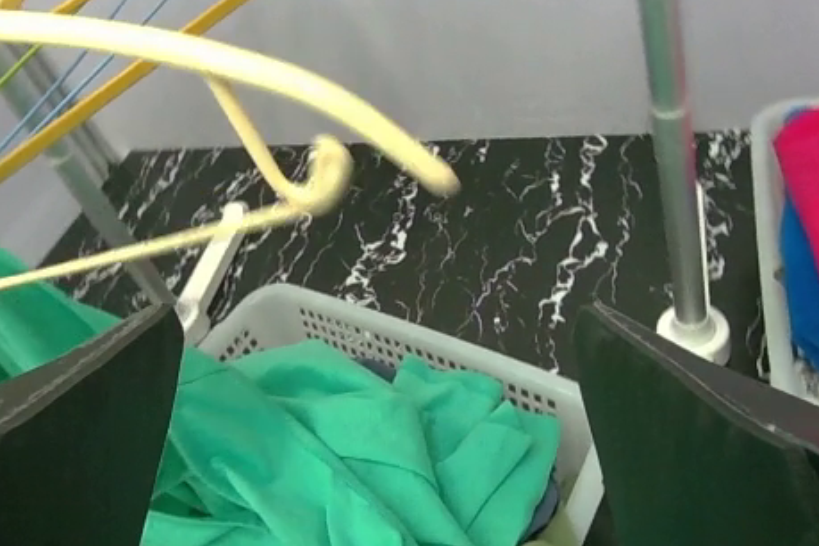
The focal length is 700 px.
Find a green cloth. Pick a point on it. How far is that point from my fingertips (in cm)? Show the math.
Where the fingertips would meet: pixel (369, 318), depth ≈ 14.9 cm
Green cloth: pixel (348, 509), depth ≈ 38.5 cm
Forward = object depth - fingertip depth = 38.5 - 14.9 = 23.6 cm
Right of the fingertips ≈ -1.5 cm
Down from the fingertips ≈ 13.7 cm
Distance = sqrt(forward^2 + right^2 + down^2) = sqrt(23.6^2 + (-1.5)^2 + 13.7^2) = 27.3 cm
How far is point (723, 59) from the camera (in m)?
0.718
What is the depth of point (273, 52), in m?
0.890
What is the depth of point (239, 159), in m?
1.017
